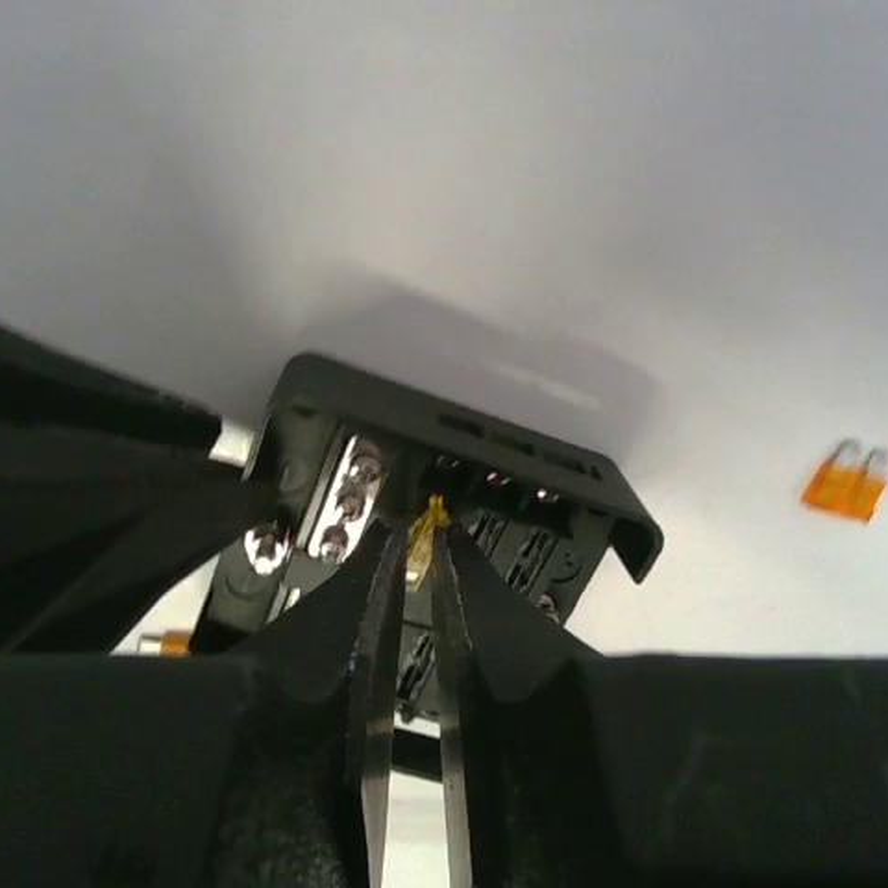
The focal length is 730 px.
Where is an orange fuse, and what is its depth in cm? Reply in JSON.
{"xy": [846, 485], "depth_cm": 18.7}
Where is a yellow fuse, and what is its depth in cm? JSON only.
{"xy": [419, 544], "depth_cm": 15.6}
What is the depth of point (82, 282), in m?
0.159
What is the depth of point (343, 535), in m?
0.158
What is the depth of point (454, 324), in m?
0.167
